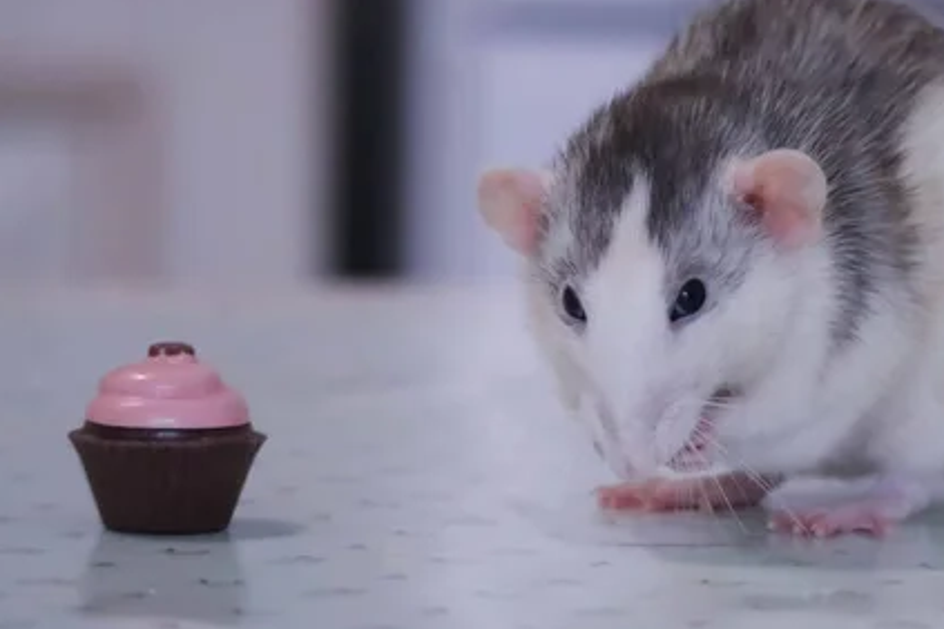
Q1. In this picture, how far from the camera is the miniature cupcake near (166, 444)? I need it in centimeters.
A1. 55.4cm

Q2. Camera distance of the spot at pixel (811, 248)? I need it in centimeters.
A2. 58.1cm

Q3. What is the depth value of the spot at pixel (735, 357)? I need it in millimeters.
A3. 572mm

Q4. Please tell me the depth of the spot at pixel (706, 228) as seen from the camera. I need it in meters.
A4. 0.569m

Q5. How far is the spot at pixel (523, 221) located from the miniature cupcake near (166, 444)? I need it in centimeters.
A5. 8.5cm

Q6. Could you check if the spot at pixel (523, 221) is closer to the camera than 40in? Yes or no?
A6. Yes

